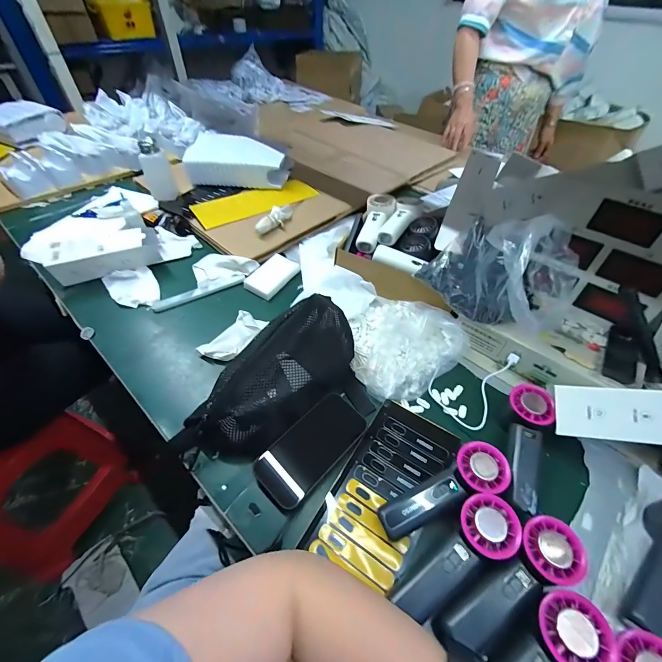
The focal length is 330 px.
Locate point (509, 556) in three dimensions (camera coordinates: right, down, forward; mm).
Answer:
(176, 222, 323)

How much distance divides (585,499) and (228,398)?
0.45 meters

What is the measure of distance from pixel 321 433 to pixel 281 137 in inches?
41.00

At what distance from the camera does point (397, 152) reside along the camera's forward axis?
1069mm

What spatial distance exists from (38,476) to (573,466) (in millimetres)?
1346

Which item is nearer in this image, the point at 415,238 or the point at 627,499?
the point at 627,499

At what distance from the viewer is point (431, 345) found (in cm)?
51.2

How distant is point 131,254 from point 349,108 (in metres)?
1.26

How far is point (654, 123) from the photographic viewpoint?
188.5 centimetres

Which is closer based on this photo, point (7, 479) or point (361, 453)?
point (361, 453)

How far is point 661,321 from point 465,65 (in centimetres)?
101.9

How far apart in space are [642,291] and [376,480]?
0.46 m

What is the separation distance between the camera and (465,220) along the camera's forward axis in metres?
0.61

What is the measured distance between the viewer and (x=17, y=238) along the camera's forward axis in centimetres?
76.6

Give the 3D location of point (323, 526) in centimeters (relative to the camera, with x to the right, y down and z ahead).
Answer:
(-0.8, 22.7, 38.1)

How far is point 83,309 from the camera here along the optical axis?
59.7 cm

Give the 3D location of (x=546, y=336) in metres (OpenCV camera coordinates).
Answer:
(0.329, 0.009, 0.500)

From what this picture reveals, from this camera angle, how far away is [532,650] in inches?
11.23

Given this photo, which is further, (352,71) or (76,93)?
(352,71)

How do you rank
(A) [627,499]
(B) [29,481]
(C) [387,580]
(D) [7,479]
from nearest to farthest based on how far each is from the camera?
(C) [387,580] < (A) [627,499] < (D) [7,479] < (B) [29,481]

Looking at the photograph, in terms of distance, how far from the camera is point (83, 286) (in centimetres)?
63.3

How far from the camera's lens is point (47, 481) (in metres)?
1.00

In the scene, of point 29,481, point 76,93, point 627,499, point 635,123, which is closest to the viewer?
point 627,499
